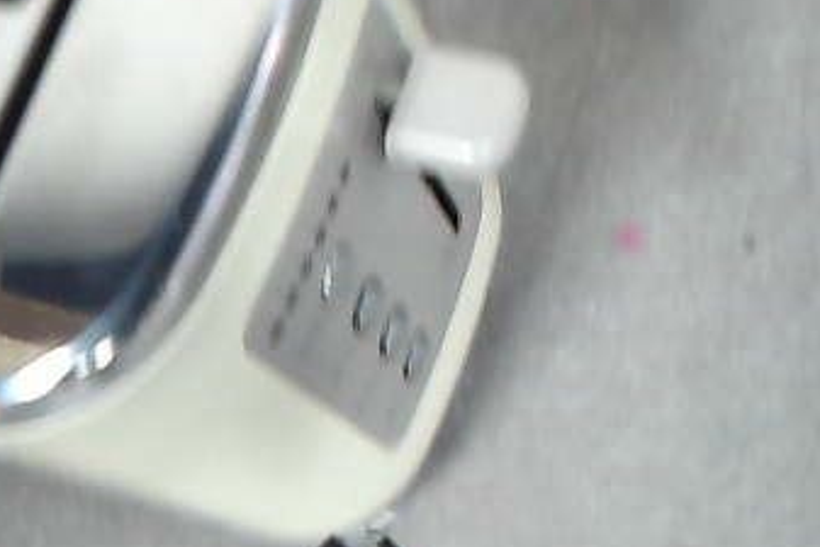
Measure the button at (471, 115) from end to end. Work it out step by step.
True span ≈ 2.9 cm
Edge pixels: (399, 98), (525, 129)
Span in the image = √((525 − 399)² + (129 − 98)²) = 130 px
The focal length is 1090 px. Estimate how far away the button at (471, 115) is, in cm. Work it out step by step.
Distance = focal length × true span ÷ span in the image = 1090 × 2.9 ÷ 130 = 24.3 cm
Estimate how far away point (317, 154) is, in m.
0.23
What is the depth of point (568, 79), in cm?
38.5
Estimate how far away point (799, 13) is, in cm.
36.7
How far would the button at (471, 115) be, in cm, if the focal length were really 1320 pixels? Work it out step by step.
Distance = focal length × true span ÷ span in the image = 1320 × 2.9 ÷ 130 = 29.4 cm
